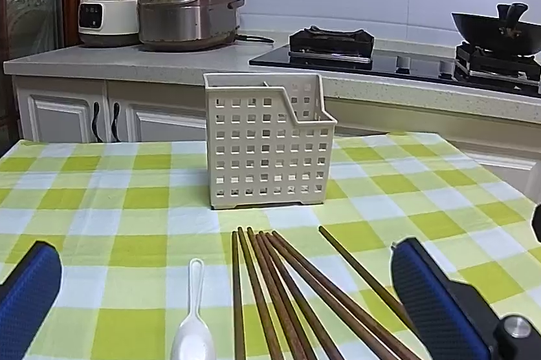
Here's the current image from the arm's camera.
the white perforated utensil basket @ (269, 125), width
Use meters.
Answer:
I'd put it at 0.143 m.
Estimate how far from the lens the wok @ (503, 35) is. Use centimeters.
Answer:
Depth: 76.2 cm.
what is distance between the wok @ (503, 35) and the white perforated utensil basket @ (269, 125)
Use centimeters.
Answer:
They're about 72.5 cm apart.
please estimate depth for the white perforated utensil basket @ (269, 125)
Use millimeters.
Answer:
437 mm.
